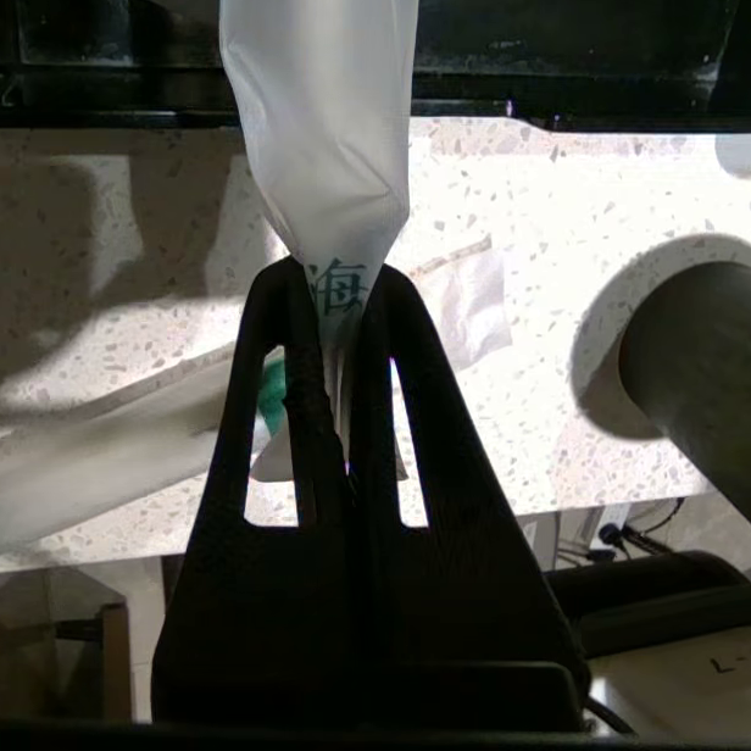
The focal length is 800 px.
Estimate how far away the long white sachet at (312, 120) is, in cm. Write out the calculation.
Physical size: about 2.5 cm
Edge pixels: (240, 120), (409, 120)
Size in pixels = 409 - 240 = 169 px
Depth = focal length * physical size / size in pixels = 800 * 2.5 / 169 = 11.8 cm
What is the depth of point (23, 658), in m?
1.26
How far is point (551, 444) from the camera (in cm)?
28.8
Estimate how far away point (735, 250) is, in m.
0.27
